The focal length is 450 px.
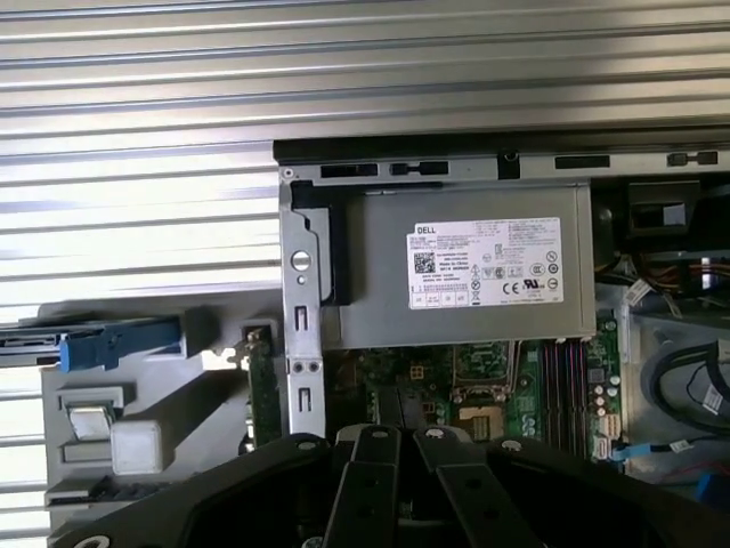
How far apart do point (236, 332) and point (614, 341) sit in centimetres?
31.3

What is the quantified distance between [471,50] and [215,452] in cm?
39.9

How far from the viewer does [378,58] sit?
1.238 ft

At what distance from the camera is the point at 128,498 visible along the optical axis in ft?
1.19

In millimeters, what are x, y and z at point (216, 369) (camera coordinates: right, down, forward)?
(-124, 74, 372)

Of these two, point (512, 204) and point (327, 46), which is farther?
point (327, 46)

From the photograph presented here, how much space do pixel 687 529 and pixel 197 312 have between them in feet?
1.13

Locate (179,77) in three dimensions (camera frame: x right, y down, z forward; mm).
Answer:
(-157, -171, 377)

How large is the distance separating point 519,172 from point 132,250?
0.32 m

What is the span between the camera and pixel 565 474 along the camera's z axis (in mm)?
97

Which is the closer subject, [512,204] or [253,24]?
[512,204]

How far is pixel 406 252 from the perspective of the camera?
0.737ft

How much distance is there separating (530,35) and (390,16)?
0.392ft

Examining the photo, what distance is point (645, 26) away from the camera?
376 millimetres

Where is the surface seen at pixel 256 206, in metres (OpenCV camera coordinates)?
(-0.092, -0.062, 0.379)

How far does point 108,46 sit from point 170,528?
42.5cm

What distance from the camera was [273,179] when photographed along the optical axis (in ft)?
1.24

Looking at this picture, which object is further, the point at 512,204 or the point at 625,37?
the point at 625,37

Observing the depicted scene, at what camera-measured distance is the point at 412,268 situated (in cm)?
22.5

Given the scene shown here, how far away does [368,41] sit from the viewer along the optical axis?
1.237 feet

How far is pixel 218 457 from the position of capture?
1.224 feet
